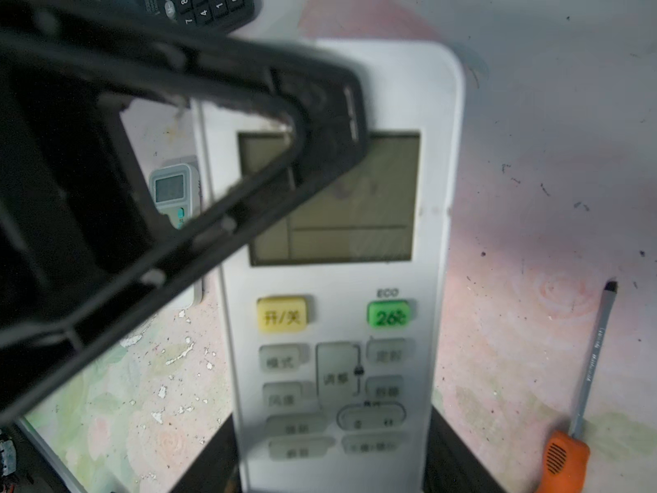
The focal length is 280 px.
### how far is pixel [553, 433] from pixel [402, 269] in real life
0.213 m

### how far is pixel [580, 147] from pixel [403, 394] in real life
0.232 m

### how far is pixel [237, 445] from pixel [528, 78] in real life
0.285 m

